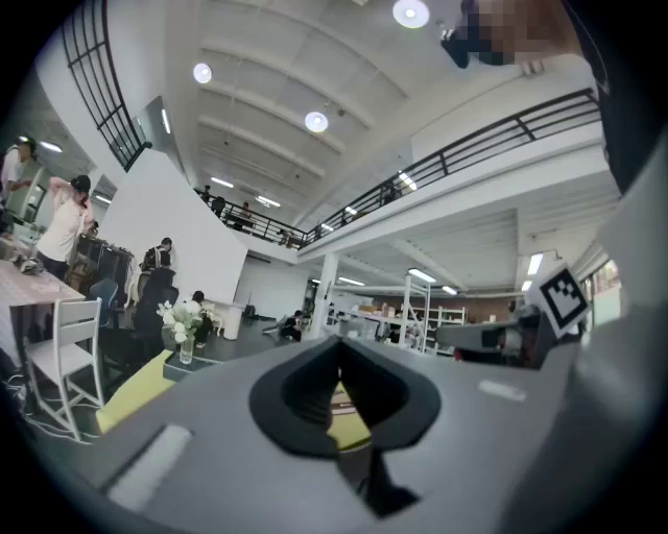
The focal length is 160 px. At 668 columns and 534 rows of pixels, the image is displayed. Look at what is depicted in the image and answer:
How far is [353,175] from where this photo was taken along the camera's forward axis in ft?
14.822

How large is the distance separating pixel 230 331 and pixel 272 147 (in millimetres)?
5876

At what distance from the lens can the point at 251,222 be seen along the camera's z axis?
198.54 inches

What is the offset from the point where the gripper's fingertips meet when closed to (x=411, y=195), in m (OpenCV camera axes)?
(1.010, -0.932, 1.819)

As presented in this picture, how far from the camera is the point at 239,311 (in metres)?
2.865

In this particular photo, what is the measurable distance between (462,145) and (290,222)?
8.308 metres

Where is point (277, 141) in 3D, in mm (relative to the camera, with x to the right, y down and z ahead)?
(-2131, -4277, 4659)

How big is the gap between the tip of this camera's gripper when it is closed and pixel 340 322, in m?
2.622

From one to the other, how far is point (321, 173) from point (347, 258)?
12.875 ft

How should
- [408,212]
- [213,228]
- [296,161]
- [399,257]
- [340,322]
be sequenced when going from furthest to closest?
[296,161] → [399,257] → [213,228] → [340,322] → [408,212]

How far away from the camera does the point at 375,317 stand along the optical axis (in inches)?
81.03

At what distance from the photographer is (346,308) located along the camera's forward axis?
9.121 ft

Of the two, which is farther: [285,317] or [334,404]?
[285,317]

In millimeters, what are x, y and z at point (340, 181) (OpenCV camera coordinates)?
(138, -2568, 4837)

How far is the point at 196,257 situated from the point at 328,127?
16.930 feet

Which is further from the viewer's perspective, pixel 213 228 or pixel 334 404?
pixel 213 228

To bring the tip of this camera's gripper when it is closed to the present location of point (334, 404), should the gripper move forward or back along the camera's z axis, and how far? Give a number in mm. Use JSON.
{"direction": "forward", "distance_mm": 470}

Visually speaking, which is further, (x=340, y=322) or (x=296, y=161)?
(x=296, y=161)

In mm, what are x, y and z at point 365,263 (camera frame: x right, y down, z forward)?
(906, 95, 4807)

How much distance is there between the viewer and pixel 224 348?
2175mm

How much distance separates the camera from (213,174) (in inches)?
231.95

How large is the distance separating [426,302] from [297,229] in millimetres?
5011

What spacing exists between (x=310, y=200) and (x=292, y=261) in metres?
3.008

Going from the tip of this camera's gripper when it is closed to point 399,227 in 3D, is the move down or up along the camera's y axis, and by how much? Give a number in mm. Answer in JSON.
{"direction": "up", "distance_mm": 514}

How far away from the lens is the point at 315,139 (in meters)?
4.525

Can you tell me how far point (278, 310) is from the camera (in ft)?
19.885

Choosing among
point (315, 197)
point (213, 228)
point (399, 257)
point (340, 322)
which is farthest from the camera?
point (315, 197)
